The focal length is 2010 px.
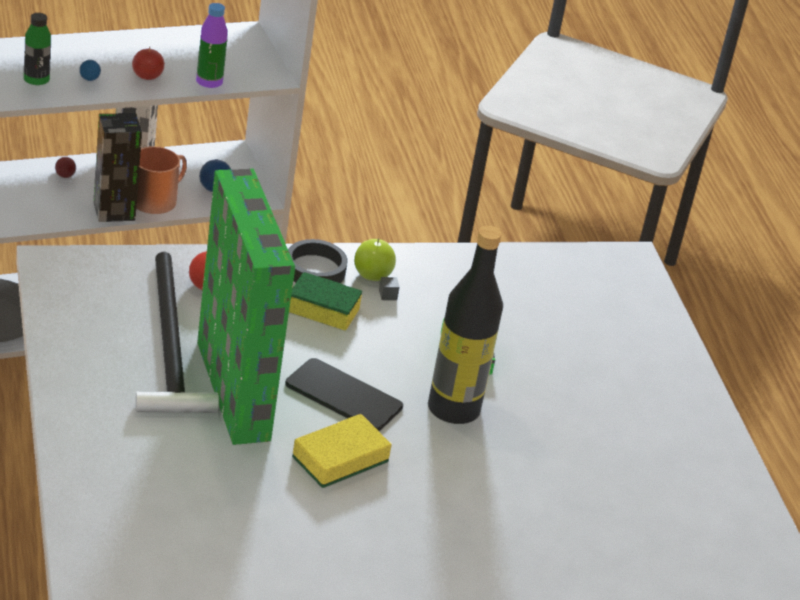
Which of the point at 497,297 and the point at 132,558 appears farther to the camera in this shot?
the point at 497,297

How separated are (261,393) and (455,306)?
284 mm

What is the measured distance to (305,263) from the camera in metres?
3.049

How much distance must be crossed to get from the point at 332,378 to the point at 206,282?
224mm

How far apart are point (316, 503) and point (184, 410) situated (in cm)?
23.7

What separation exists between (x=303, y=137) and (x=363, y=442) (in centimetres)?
218.1

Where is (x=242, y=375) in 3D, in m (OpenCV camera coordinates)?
(-0.205, 0.098, 2.625)

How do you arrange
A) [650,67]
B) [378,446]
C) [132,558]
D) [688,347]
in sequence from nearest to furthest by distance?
[132,558]
[378,446]
[688,347]
[650,67]

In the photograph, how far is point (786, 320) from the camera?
14.656ft

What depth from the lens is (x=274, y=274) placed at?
8.322 ft

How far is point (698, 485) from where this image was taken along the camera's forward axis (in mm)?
2767

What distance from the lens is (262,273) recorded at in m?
2.530

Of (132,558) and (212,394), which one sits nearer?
(132,558)

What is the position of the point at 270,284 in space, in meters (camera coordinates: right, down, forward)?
(-0.164, -0.020, 2.545)

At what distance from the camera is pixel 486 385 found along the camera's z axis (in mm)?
2794

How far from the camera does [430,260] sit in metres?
3.102

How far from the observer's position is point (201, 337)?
2830 millimetres

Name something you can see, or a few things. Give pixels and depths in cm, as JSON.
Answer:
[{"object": "bottle", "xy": [468, 337], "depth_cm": 270.7}]
